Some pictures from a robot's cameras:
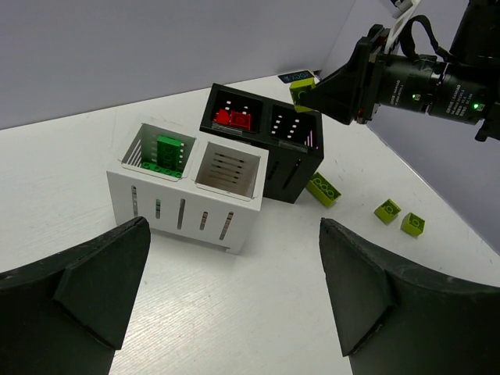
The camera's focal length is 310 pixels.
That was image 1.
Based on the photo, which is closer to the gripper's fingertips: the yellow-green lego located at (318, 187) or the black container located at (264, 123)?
the black container
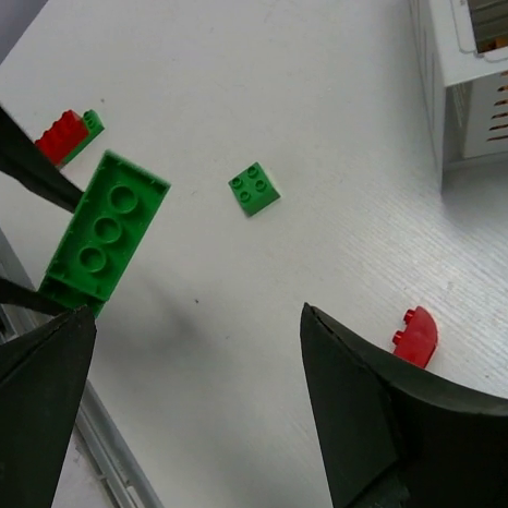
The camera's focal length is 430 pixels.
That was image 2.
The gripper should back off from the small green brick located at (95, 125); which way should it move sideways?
right
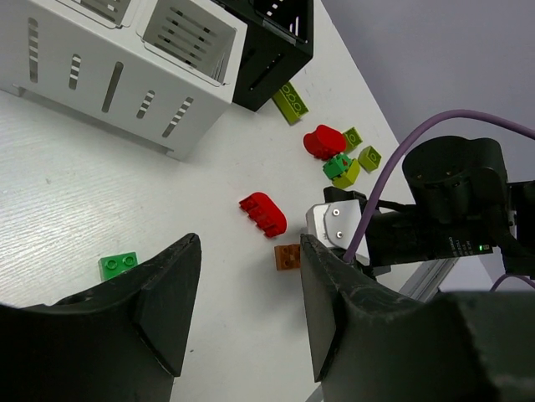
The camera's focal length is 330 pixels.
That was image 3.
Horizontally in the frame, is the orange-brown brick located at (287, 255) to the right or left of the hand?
right
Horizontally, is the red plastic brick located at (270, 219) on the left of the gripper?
no
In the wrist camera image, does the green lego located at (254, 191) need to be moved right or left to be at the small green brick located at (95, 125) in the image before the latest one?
left
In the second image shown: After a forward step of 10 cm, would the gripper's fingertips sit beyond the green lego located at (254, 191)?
no
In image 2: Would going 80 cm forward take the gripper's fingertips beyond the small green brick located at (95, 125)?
yes
